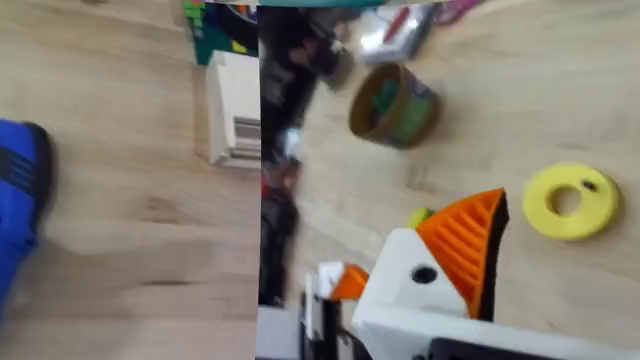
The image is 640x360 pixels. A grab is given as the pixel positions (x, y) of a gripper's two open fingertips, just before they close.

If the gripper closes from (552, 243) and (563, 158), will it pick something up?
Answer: Yes

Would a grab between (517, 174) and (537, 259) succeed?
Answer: No

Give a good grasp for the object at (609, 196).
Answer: [[564, 158], [576, 245]]

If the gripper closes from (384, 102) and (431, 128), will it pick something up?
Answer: Yes

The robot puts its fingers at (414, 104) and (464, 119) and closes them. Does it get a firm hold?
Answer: No

